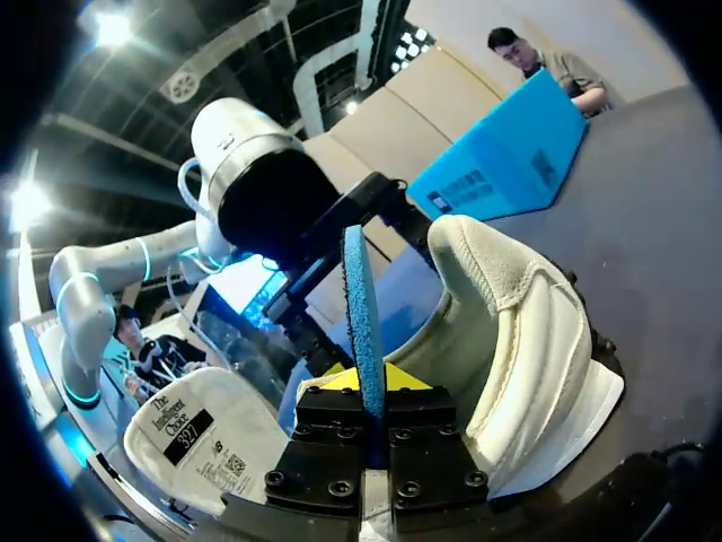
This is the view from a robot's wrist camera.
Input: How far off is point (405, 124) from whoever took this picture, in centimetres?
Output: 201.8 cm
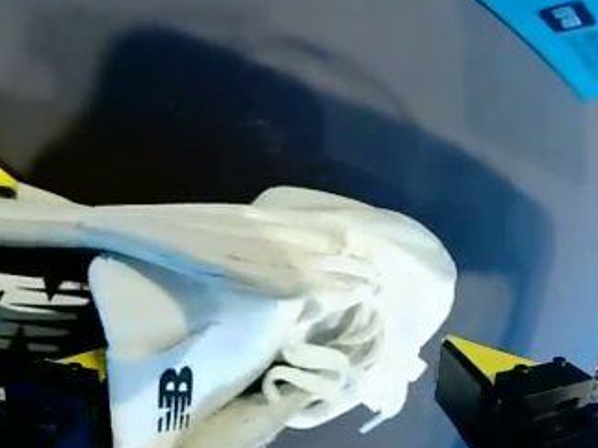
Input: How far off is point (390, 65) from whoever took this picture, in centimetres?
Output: 25.1 cm
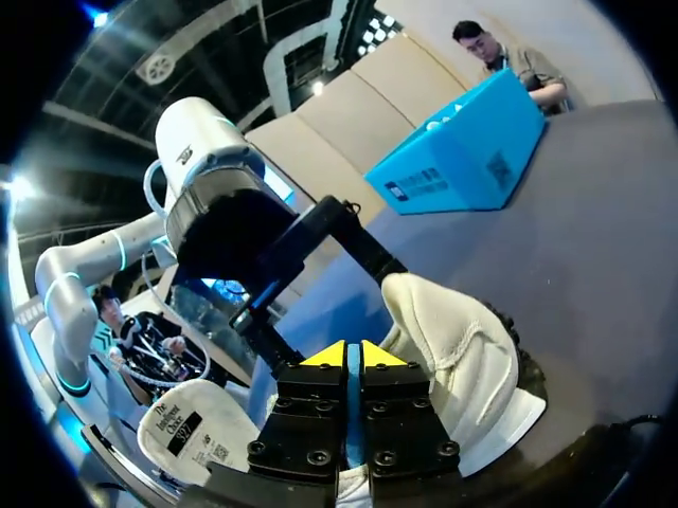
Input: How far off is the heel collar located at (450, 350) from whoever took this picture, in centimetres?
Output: 7.6 cm
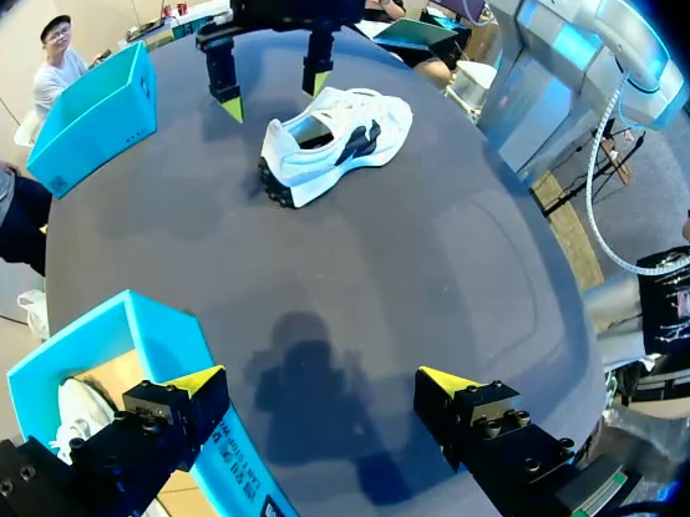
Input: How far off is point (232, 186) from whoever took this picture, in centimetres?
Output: 36.4 cm
